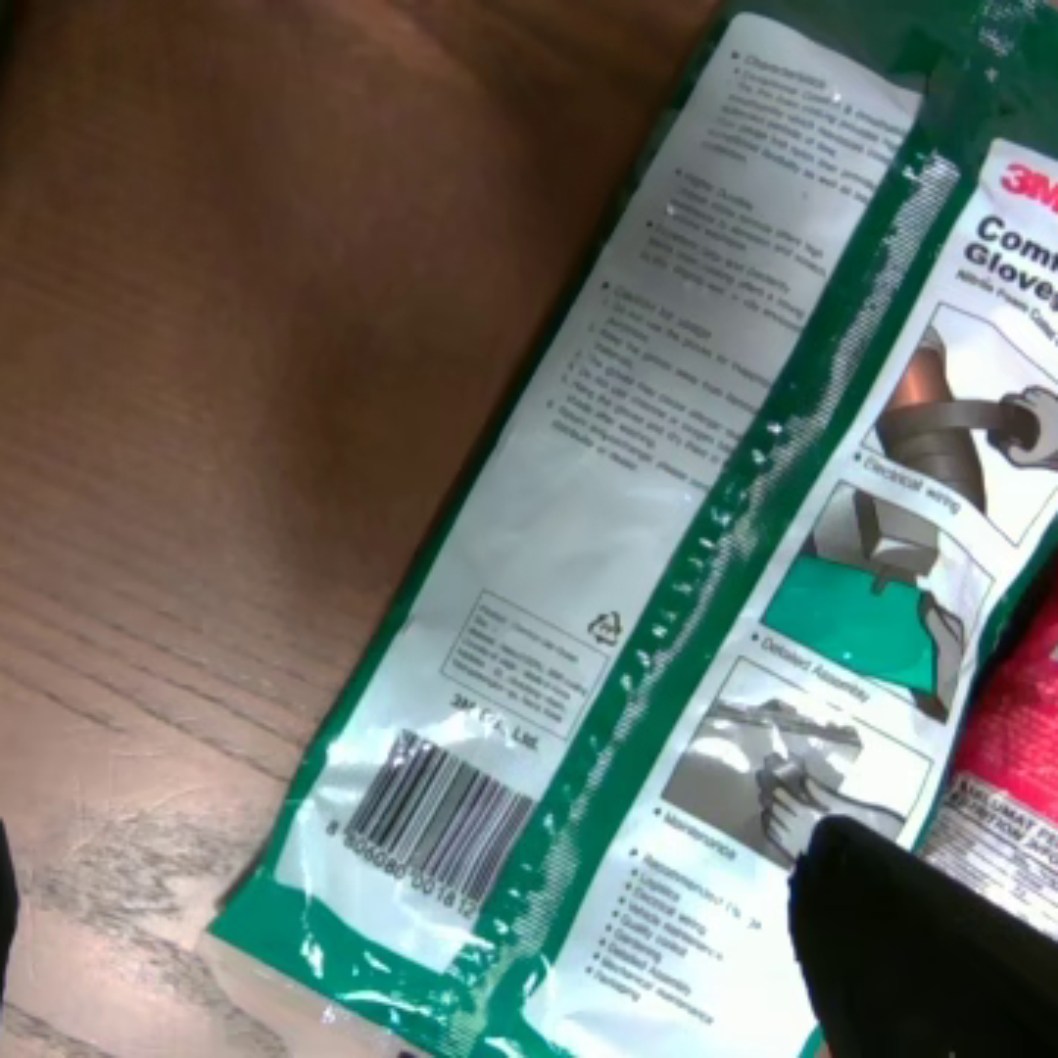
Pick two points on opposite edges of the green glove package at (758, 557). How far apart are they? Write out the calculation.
Real size: about 12.4 cm
Endpoints: (501, 420), (973, 672)
Size in pixels = sqrt((973 - 501)^2 + (672 - 420)^2) = 535 px
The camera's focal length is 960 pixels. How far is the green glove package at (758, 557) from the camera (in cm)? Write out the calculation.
Distance from the camera = focal length * real size / size in pixels = 960 * 12.4 / 535 = 22.3 cm
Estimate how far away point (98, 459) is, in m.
0.232
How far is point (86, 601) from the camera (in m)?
0.232
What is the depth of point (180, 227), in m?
0.233
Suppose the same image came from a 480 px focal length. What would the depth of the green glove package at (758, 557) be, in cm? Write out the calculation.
Distance from the camera = focal length * real size / size in pixels = 480 * 12.4 / 535 = 11.1 cm
